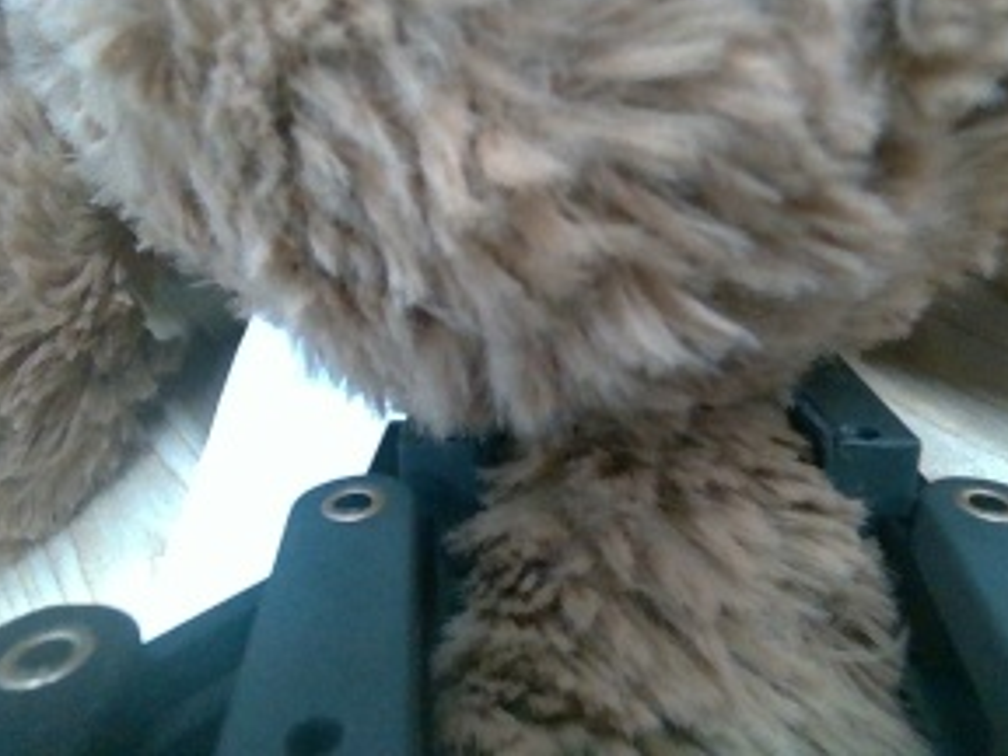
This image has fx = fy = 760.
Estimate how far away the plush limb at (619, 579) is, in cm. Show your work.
True size ≈ 3.9 cm
Opposite edges: (474, 579), (883, 579)
Size in pixels = 883 - 474 = 409 px
Distance = focal length × true size / size in pixels = 760 × 3.9 / 409 = 7.2 cm
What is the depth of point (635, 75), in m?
0.060
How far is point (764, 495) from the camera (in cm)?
7.5
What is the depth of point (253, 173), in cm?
6.4
